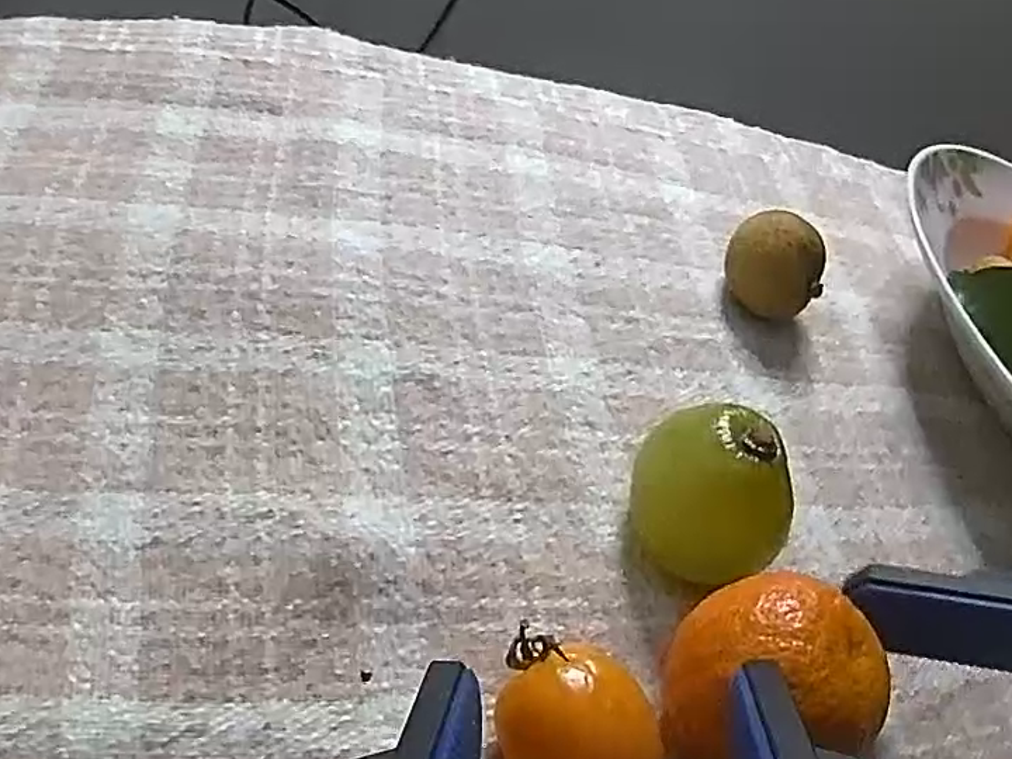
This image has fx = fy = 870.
Because of the white floral bowl at [960, 234], which side of the frame is the safe lane, right or left?
Answer:
left
If the items were listed from top to bottom as they appear in the image, would the green fruit at [710, 494] come after the mandarin at [803, 624]?
Answer:
no
Which direction, right or left, would you tug the small brown fruit at [773, 262] to get it farther from the middle of the image?
Answer:
right
In a depth map where nearer surfaces are rendered brighter, which of the mandarin at [803, 624] or the small brown fruit at [773, 262] would appear brighter?
Answer:
the mandarin
If the mandarin at [803, 624] swapped spots with whatever lies at the centre of the frame, would the mandarin at [803, 624] head right or left?
Answer:
left
Trimming the image upward from its lower edge, which of the mandarin at [803, 624] or the green fruit at [710, 494] is the last to be trimmed off?
Answer:
the green fruit
